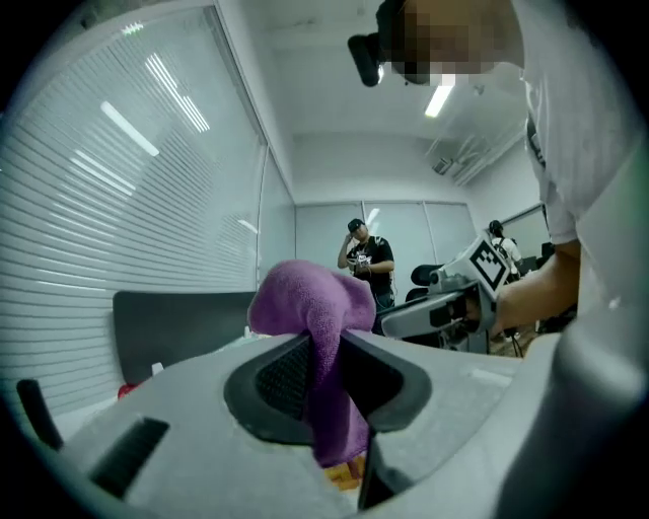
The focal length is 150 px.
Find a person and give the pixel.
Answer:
(366,257)

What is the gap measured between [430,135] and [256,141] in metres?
3.52

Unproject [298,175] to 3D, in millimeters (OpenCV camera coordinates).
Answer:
(-468, -1498, 2589)

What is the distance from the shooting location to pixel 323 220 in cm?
252.8

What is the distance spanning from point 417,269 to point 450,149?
397.8cm

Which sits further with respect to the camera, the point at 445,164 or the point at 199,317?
the point at 445,164

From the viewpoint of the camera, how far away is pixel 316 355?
0.09 metres

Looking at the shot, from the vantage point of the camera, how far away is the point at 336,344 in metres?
0.09

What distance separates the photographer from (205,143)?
510 mm

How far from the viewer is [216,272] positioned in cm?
63.1

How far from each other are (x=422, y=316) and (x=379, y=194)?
111.74 inches

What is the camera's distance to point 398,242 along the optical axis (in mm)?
2457

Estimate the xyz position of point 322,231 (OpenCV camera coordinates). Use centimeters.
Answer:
(-2.1, -42.9, 250.4)

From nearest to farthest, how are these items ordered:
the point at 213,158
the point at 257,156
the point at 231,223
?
the point at 213,158 < the point at 231,223 < the point at 257,156

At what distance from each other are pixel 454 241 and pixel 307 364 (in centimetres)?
350.1

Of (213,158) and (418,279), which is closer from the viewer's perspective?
(213,158)

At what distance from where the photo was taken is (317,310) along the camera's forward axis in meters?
0.10

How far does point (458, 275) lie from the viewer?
0.16 m
